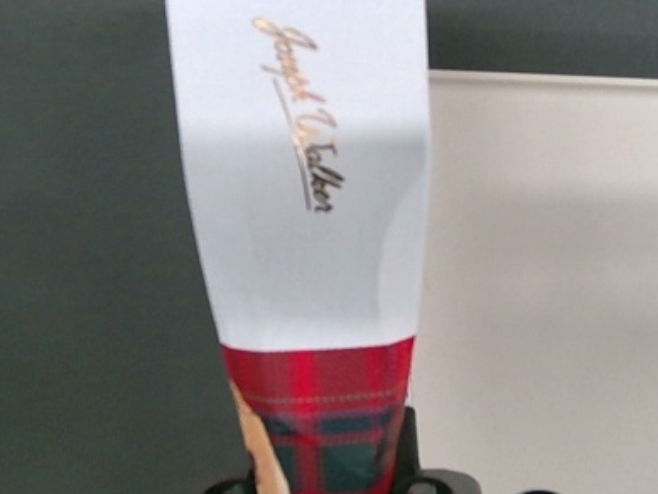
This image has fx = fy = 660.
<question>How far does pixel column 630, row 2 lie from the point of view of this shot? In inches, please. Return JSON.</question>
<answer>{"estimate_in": 10.8}</answer>
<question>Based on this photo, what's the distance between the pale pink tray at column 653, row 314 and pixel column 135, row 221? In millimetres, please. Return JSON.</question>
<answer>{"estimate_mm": 258}</answer>
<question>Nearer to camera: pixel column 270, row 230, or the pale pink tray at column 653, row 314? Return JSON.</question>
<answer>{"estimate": "pixel column 270, row 230"}</answer>
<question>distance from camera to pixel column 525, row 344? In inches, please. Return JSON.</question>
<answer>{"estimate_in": 12.8}</answer>
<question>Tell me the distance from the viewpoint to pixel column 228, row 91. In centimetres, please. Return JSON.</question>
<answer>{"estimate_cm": 9.8}</answer>
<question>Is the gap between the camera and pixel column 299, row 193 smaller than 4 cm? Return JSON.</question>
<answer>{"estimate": false}</answer>
